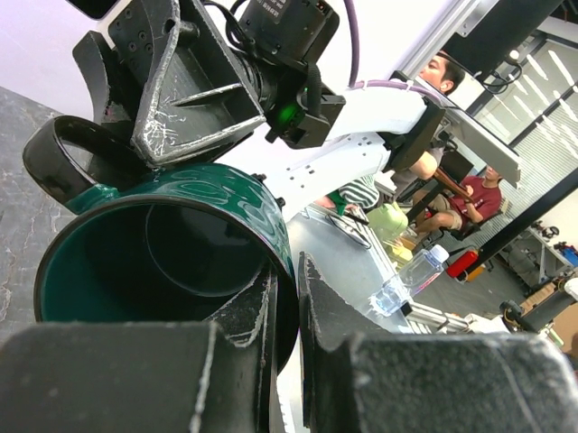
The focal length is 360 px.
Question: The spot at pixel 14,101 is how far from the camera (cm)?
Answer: 53.0

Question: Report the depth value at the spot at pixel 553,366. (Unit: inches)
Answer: 1.3

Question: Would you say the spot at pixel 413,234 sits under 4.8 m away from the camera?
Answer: Yes

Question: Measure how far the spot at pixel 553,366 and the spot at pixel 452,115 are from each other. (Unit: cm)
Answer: 93.6

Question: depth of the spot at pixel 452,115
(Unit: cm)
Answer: 85.6

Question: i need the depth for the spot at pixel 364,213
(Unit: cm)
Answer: 112.0

